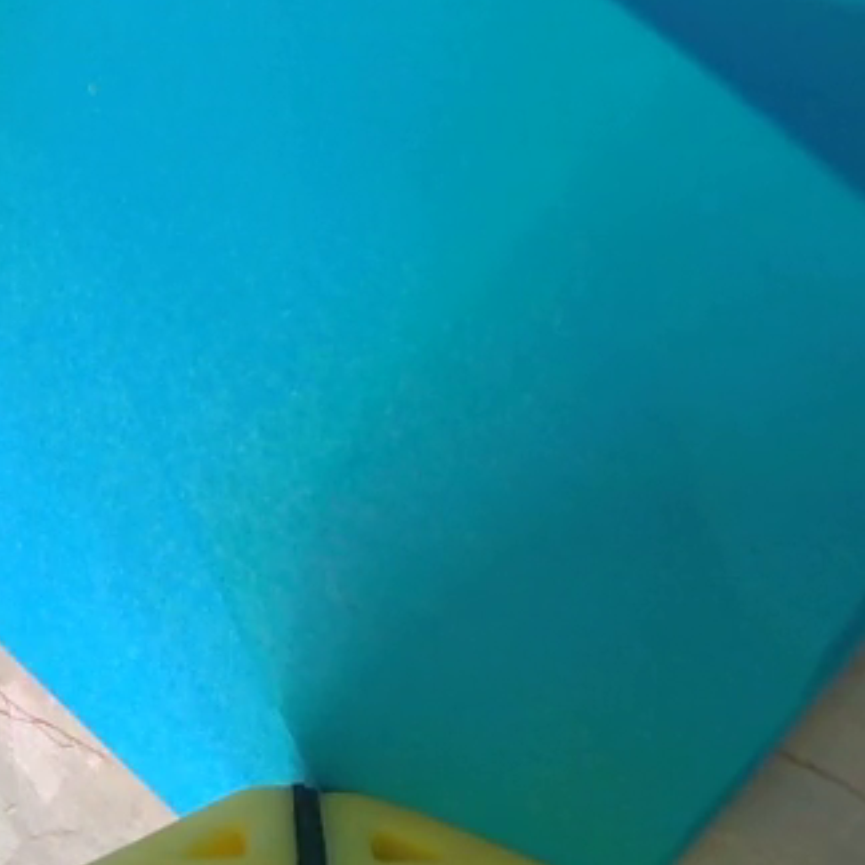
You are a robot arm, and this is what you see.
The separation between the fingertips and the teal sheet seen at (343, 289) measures 53 millimeters.
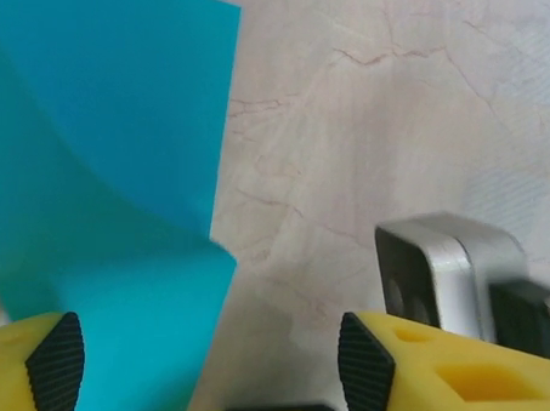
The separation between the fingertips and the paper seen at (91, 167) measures 42 millimeters.
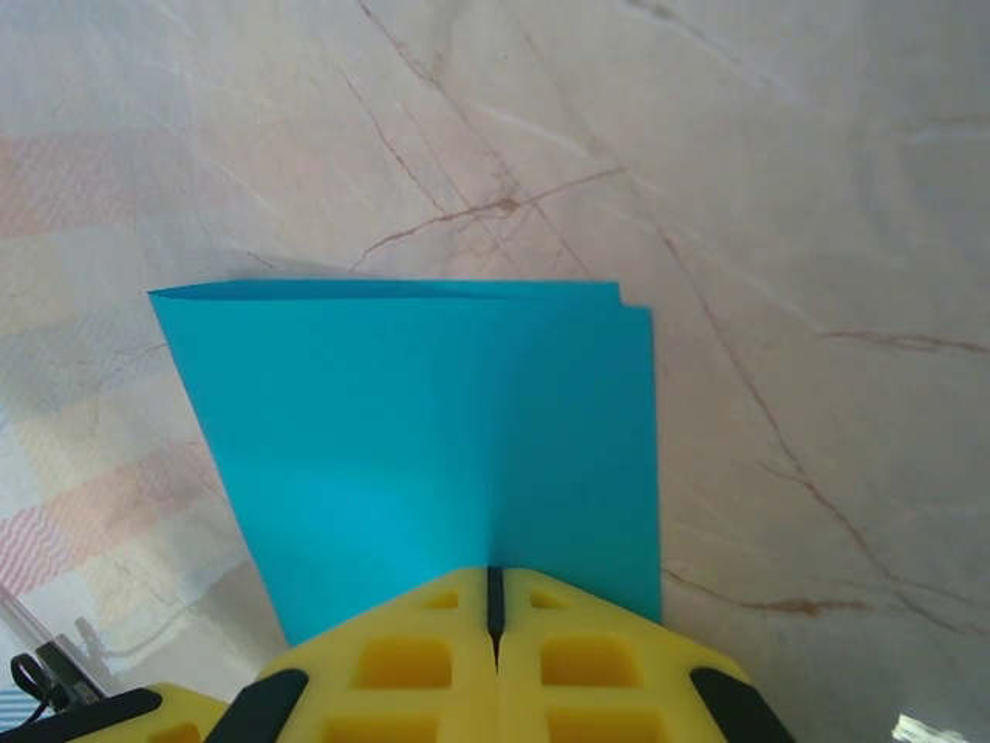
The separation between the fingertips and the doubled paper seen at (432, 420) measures 31 millimeters.
